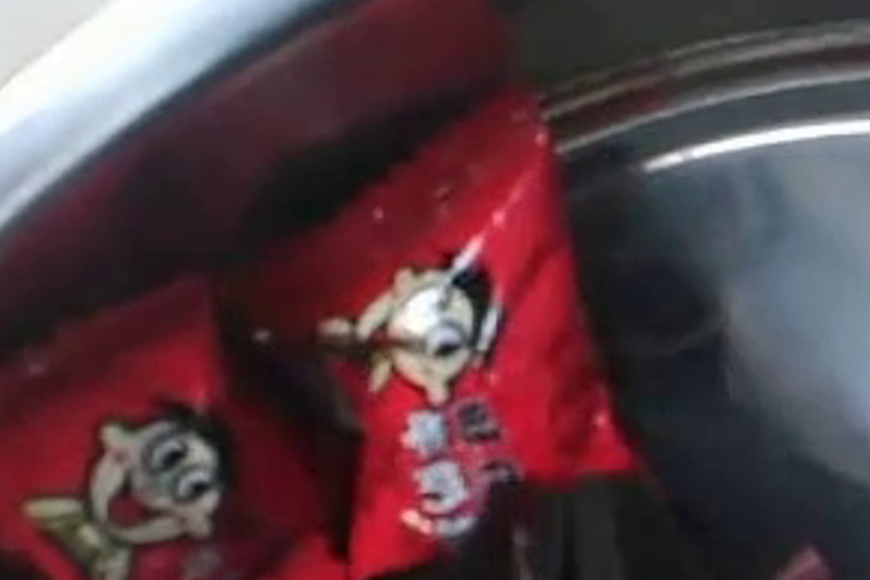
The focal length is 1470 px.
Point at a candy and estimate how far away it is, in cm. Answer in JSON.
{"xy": [437, 297], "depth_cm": 11.6}
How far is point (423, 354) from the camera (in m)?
0.116
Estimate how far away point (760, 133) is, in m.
0.135
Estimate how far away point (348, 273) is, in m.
0.117
